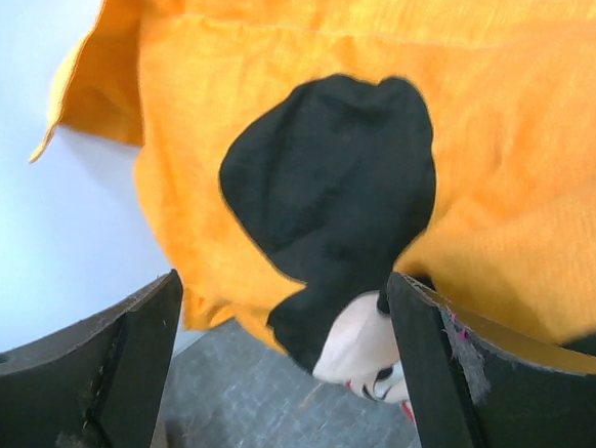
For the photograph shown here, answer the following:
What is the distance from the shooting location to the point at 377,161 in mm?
214

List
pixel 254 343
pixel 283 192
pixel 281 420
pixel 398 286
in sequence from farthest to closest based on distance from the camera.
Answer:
pixel 254 343 > pixel 281 420 > pixel 283 192 > pixel 398 286

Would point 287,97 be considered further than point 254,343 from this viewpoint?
No

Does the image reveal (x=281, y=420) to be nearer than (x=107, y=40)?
No

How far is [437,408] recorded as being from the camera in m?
0.103

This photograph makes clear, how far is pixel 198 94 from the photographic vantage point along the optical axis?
27.0 cm

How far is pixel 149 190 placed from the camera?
1.129ft

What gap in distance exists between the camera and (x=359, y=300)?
242mm

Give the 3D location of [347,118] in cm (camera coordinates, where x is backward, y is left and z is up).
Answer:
(-22.9, -2.8, 6.0)

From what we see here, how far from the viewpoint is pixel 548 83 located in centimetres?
15.0

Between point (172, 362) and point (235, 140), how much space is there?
40.6 cm

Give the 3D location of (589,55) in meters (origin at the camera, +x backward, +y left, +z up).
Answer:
(-0.145, -0.104, 0.060)

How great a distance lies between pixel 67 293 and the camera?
0.464 meters

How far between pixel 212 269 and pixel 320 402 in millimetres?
207

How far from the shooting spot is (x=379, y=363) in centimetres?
23.6

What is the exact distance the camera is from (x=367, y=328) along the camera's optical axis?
243mm

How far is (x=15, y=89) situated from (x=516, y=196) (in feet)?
1.234

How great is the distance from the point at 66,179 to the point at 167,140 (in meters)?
0.145

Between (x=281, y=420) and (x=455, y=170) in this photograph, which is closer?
(x=455, y=170)

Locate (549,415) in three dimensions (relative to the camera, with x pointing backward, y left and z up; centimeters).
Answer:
(-6.0, -3.8, -2.9)

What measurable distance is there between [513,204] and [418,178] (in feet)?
0.145

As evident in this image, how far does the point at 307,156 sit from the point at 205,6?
12.4 cm

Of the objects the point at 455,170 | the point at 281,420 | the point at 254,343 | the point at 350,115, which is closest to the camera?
the point at 455,170
